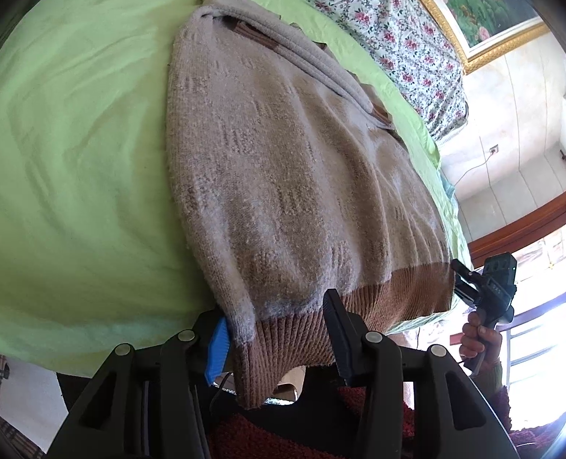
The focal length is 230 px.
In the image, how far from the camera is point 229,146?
0.373 ft

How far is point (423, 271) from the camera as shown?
0.249m

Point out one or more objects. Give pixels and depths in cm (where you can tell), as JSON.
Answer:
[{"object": "brown ribbed hem", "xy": [287, 341], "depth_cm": 11.8}, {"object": "green bed sheet", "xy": [77, 165]}, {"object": "beige knit sweater", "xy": [287, 180], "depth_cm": 13.3}]

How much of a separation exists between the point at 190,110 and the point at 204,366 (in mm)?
122

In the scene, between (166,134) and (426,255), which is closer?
(166,134)

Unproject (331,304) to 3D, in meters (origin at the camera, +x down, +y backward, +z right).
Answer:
(0.035, -0.100, 0.023)

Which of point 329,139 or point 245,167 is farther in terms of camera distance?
point 329,139

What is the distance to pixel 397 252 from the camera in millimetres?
229

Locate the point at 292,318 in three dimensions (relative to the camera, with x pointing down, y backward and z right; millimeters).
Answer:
(49, -119, 6)

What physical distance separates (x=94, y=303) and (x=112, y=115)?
0.090m

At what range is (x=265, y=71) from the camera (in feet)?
0.562

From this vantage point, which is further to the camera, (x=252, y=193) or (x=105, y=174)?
(x=252, y=193)

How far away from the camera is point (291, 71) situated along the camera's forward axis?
0.222 m

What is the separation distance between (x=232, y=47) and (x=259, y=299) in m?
0.223

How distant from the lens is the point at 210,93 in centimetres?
11.7

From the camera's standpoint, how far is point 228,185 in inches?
4.21

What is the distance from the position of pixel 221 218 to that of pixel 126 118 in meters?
0.075

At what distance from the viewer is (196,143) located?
102 mm
